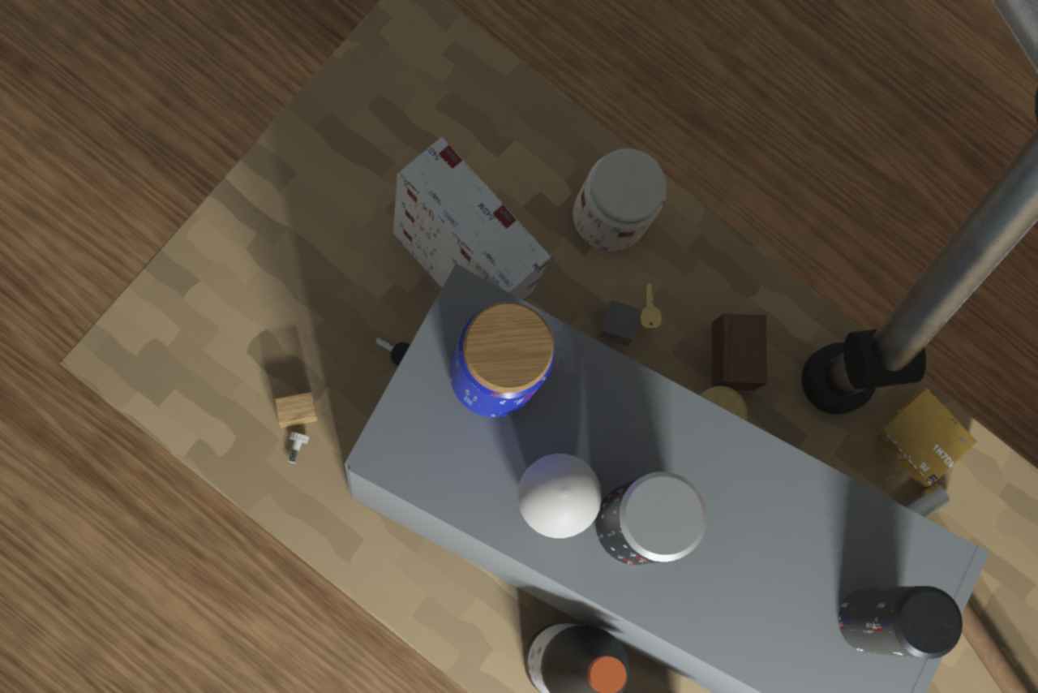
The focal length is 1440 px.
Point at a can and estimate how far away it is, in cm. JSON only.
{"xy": [901, 621], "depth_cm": 105.5}
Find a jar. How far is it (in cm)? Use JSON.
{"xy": [619, 200], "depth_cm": 144.7}
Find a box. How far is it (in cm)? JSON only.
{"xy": [463, 224], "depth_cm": 132.1}
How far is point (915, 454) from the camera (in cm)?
152.8
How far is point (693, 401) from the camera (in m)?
1.21
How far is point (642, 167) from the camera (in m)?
1.46
